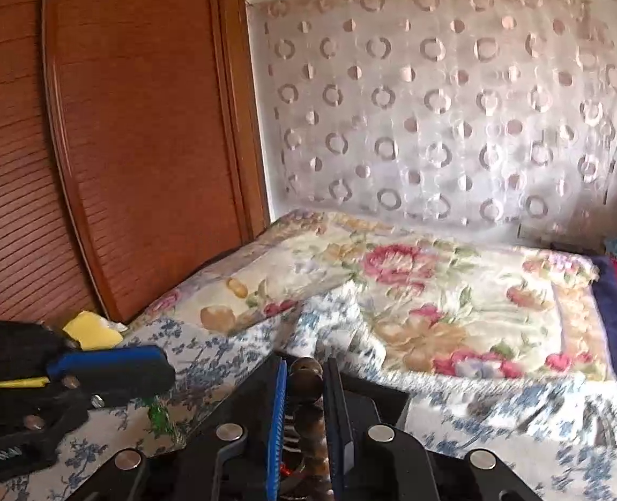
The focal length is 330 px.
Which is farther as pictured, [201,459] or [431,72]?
[431,72]

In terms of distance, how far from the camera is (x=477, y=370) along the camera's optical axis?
1.986 feet

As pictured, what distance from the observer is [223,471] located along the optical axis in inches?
2.50

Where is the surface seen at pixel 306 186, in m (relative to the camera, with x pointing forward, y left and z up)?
(2.284, 0.011, 0.447)

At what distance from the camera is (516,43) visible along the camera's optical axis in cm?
127.7

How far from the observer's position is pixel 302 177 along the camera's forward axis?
89.21 inches

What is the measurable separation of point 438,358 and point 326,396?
0.664m

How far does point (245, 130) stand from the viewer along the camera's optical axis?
81.92 inches

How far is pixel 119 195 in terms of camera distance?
86.3cm

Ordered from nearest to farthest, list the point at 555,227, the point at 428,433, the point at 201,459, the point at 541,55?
the point at 201,459
the point at 428,433
the point at 541,55
the point at 555,227

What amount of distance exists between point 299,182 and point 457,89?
1234mm

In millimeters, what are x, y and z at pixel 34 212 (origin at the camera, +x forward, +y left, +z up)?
(640, 713, 125)

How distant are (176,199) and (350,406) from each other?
111.9 centimetres

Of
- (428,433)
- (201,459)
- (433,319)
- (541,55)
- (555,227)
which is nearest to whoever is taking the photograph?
(201,459)

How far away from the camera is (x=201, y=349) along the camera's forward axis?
14.70 inches

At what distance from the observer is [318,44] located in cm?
181.4

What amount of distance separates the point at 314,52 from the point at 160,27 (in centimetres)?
123.7

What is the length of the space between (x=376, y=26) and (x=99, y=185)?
1.720 metres

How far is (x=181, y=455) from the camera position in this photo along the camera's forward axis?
0.206 ft

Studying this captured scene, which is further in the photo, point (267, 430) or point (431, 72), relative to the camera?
point (431, 72)

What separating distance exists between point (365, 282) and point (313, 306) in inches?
9.83

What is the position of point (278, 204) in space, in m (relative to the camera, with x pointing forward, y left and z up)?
(2.438, 0.221, 0.340)
